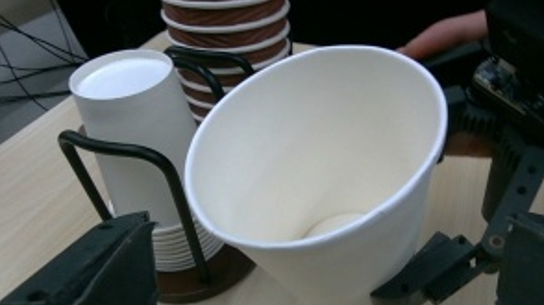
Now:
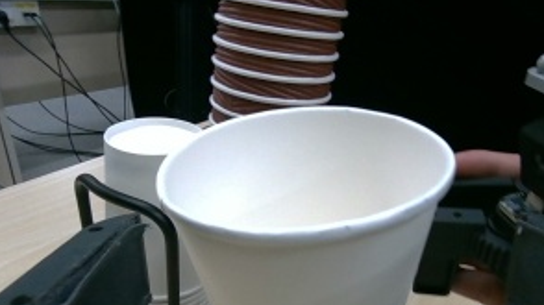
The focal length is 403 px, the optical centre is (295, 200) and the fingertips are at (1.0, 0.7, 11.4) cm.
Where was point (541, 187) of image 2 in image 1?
[511, 56]
